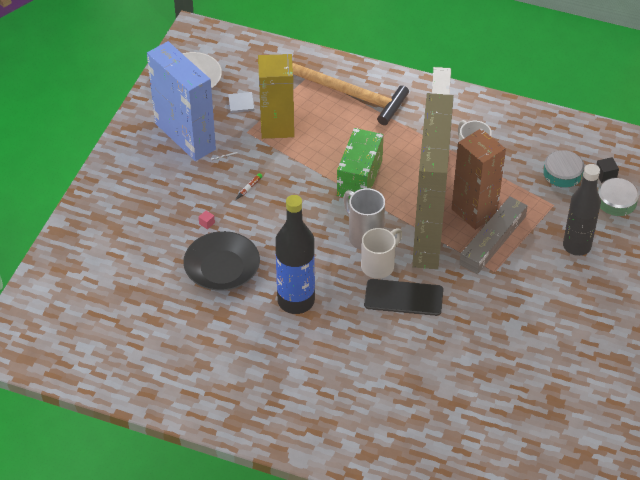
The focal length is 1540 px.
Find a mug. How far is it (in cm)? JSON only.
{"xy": [364, 213], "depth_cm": 322.4}
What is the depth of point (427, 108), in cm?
306.0
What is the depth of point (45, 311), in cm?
310.7
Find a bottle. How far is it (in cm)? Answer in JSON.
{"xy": [583, 214], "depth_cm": 310.0}
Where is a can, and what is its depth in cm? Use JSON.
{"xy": [563, 168], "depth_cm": 330.9}
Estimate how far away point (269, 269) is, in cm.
317.6
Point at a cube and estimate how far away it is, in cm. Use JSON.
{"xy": [607, 169], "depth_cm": 330.6}
